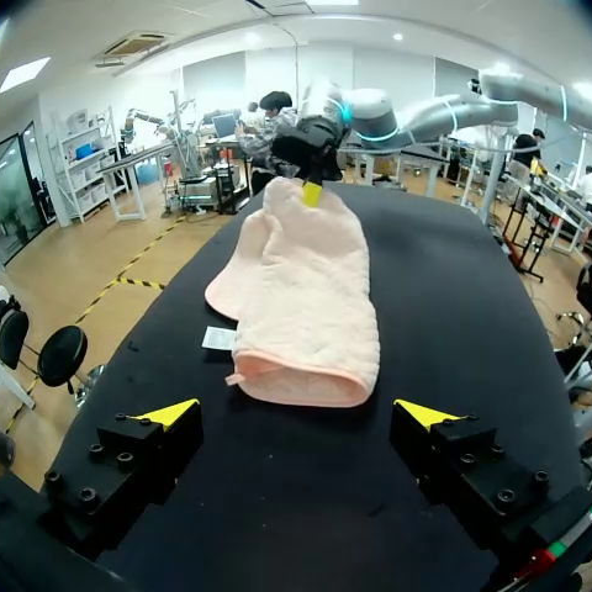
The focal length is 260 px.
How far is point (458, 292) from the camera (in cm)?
38.4
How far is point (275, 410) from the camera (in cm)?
25.8
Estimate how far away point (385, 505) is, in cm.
17.8
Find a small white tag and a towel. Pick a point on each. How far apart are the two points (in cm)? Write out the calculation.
Small white tag: pixel (217, 338), depth ≈ 31.2 cm
Towel: pixel (295, 280), depth ≈ 34.9 cm
Difference in the image plane ≈ 12.1 cm
Depth difference = 34.9 − 31.2 = 3.7 cm
Distance = √(difference in the image plane² + depth difference²) = √(12.1² + 3.7²) = 12.7 cm
